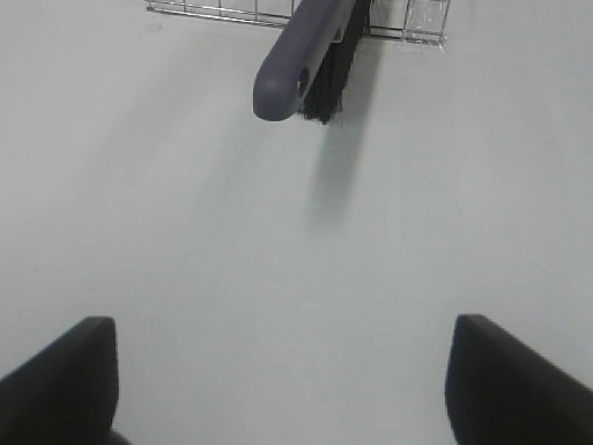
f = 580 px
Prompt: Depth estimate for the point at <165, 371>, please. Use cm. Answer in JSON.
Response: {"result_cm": 35.4}

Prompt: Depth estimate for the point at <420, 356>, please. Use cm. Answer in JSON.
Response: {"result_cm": 36.7}

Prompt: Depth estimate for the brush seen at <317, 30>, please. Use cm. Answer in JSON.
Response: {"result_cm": 35.9}

